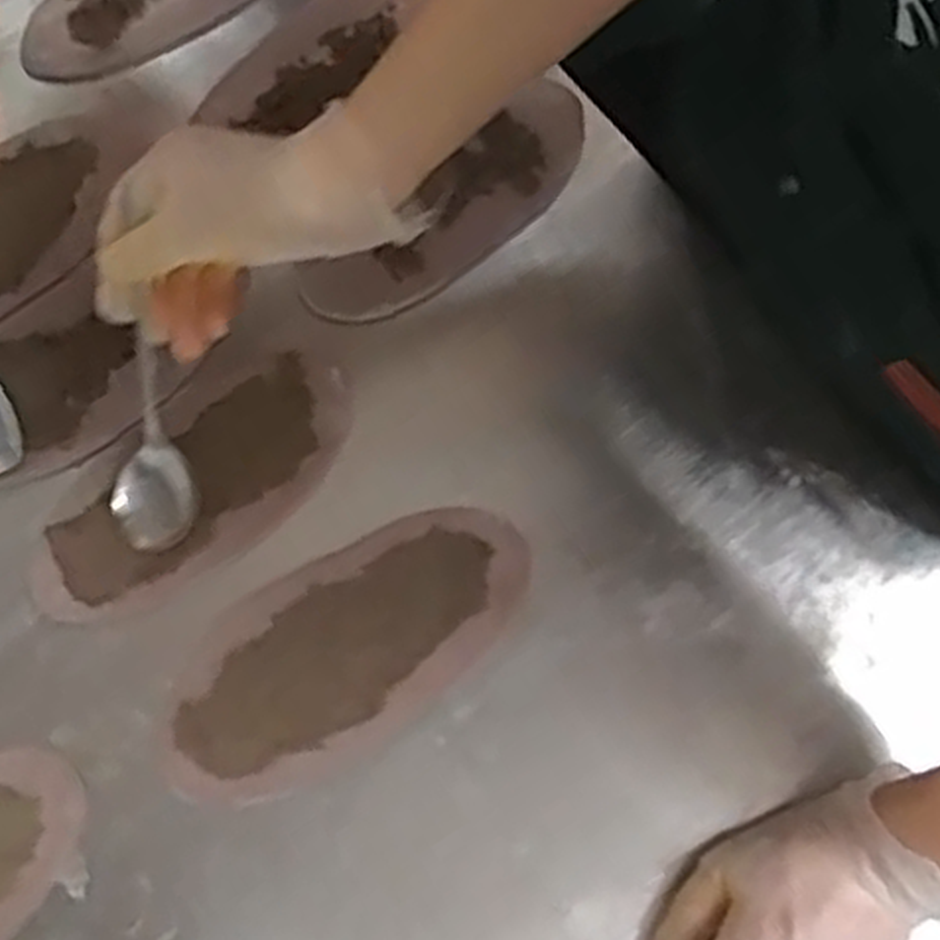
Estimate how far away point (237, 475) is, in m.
0.578
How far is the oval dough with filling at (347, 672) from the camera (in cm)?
56.5
